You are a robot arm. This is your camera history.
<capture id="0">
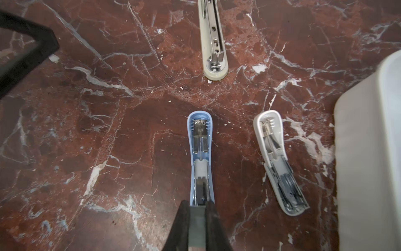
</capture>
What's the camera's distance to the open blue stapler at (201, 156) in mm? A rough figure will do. approximately 163 mm
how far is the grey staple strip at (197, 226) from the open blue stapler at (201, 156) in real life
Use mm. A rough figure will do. approximately 76 mm
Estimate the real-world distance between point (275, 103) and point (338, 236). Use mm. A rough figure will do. approximately 156 mm
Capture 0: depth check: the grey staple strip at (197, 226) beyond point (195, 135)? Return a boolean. false
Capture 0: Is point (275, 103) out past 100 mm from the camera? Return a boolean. true
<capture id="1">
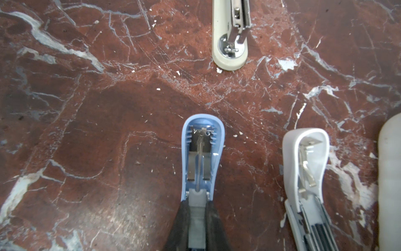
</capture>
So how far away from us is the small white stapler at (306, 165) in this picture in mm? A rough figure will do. approximately 106 mm
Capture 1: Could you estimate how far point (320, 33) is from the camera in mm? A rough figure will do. approximately 170 mm
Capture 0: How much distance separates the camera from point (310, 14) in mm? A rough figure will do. approximately 236 mm
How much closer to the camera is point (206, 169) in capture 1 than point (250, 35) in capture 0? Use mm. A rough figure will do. 131 mm
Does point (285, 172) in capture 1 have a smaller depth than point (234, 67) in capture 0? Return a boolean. true
